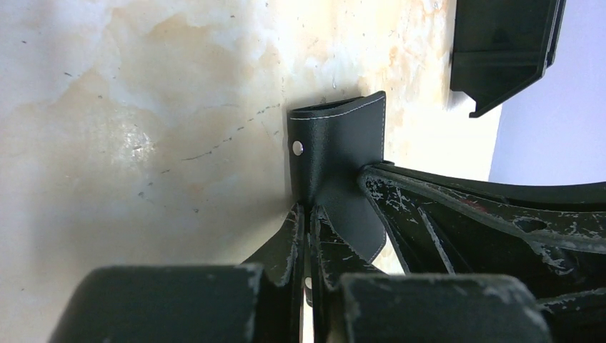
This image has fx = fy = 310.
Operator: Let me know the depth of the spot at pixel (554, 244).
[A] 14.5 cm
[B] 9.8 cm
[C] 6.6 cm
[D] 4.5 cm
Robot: B
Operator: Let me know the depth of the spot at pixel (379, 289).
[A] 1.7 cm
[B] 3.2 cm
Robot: B
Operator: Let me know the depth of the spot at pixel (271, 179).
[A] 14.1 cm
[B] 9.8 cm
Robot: A
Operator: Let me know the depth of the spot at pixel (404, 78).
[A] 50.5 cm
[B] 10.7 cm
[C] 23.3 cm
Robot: C
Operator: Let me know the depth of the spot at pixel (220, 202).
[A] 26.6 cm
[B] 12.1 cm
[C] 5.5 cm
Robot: B
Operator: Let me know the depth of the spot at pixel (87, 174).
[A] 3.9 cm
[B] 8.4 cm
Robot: B
